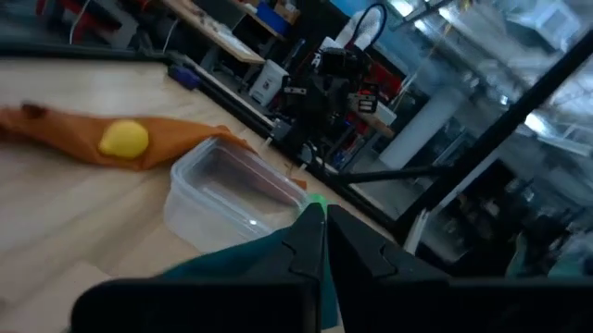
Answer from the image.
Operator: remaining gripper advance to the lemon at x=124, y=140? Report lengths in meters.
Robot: 0.229 meters.
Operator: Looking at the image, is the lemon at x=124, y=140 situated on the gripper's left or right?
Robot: Left.
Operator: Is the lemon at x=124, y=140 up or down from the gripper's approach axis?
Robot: Down.
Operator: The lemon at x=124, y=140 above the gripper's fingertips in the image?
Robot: Yes.
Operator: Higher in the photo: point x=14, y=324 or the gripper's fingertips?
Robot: The gripper's fingertips.
